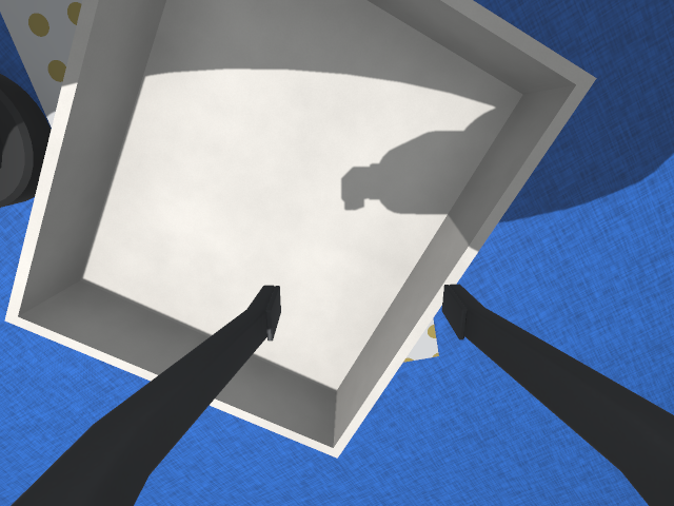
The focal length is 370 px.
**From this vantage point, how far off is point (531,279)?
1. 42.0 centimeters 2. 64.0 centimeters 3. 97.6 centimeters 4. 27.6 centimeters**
4

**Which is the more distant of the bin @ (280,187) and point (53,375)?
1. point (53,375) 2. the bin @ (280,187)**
1

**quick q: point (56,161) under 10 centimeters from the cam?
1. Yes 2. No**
2

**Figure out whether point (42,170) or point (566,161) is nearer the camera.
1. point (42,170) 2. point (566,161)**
1

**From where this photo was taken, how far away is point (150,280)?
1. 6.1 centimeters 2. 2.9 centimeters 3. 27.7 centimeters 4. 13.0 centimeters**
3

